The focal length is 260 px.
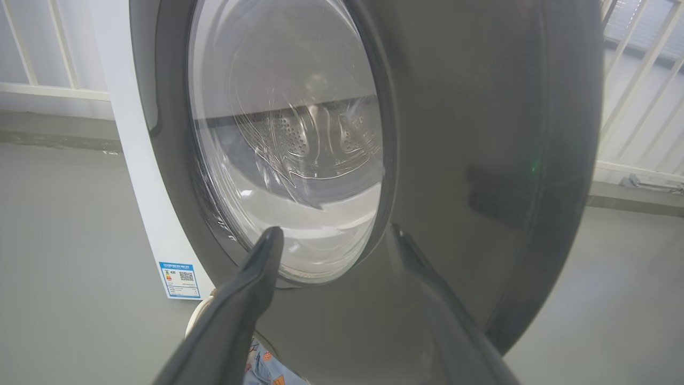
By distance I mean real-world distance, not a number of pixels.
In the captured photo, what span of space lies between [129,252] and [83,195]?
0.362 m

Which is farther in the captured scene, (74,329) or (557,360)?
(557,360)

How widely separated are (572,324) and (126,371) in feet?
3.332

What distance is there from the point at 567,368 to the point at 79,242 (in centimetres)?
122.2

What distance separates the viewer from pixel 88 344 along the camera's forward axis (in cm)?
46.4

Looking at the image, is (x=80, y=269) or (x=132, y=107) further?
(x=80, y=269)

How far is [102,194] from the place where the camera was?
0.845 m

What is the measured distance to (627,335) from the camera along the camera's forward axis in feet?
2.163

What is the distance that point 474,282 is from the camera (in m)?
0.121

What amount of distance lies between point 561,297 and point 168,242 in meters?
1.033

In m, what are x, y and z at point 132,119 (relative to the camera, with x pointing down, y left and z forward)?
(-0.097, 0.298, 0.365)

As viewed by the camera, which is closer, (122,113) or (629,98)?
(122,113)

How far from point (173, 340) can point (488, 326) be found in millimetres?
593

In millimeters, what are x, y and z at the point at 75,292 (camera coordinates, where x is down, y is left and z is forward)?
(228, 578, 541)

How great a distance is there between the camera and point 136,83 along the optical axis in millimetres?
341

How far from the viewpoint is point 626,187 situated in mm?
1466

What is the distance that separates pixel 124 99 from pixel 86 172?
0.862 metres

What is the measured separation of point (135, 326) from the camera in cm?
50.8

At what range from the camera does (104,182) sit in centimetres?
90.3

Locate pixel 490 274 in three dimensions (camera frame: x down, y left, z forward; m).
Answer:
(0.039, -0.066, 0.116)

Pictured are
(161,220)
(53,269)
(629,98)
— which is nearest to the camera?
(161,220)

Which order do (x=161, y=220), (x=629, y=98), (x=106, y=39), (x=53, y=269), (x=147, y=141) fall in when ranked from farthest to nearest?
(x=629, y=98) > (x=53, y=269) > (x=161, y=220) > (x=147, y=141) > (x=106, y=39)

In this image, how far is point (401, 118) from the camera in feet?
0.416
